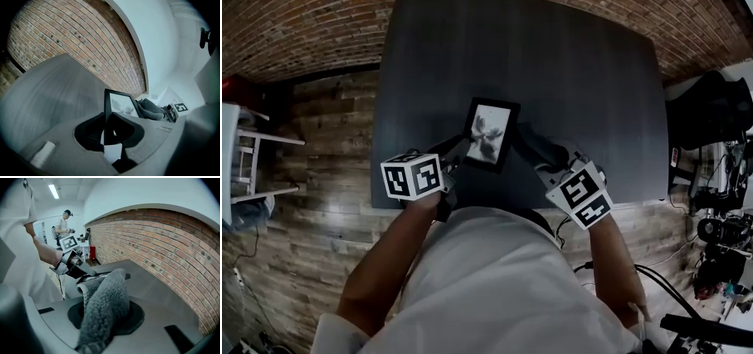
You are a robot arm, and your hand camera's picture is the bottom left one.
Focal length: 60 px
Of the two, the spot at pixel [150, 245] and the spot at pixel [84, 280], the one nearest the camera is the spot at pixel [84, 280].
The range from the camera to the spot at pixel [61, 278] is 1236 mm.
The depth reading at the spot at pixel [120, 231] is 833 mm.
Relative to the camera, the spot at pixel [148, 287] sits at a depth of 393 mm.
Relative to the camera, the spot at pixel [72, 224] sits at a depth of 2349 mm.
